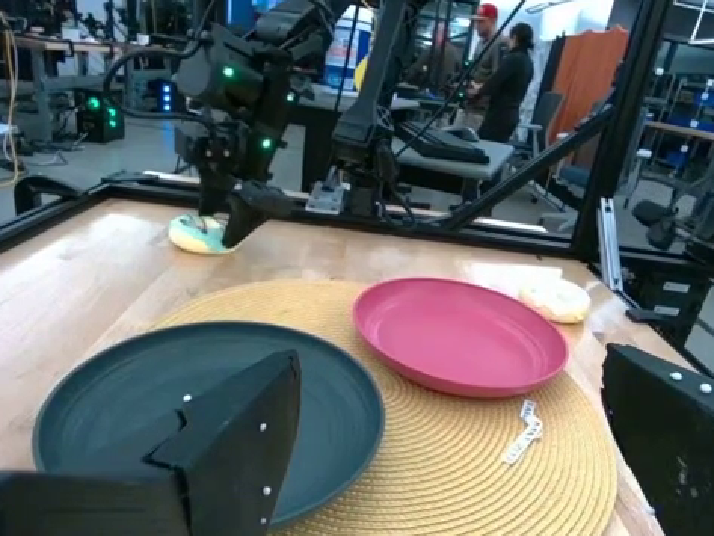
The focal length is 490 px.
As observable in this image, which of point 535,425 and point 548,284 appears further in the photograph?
point 548,284

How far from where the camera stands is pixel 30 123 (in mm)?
3859

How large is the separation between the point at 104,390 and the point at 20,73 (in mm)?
4407

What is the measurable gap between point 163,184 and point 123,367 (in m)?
0.504

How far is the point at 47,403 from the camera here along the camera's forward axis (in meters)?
0.291

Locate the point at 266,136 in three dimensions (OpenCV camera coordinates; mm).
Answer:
(-102, -150, 572)

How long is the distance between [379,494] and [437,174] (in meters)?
0.850

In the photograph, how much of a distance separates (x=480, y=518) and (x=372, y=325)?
0.211 m

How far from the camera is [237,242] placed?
0.609 meters

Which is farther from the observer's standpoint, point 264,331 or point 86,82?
point 86,82

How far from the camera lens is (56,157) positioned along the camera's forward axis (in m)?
3.690

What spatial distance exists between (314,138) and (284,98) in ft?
1.809

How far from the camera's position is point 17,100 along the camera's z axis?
3.831 metres

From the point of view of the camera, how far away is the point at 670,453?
0.077 m

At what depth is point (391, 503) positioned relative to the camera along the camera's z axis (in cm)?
28.1

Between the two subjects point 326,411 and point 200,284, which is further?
point 200,284

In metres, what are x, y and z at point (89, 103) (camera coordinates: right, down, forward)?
(-2.004, -1.243, 3.880)

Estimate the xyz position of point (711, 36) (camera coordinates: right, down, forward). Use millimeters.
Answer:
(2927, -1913, 3760)

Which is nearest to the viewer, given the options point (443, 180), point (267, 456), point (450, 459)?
point (267, 456)

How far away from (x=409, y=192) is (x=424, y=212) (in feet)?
0.701

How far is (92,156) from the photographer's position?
3.654 metres

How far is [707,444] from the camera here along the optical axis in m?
0.068

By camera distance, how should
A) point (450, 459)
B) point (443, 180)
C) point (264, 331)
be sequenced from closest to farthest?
point (450, 459) → point (264, 331) → point (443, 180)
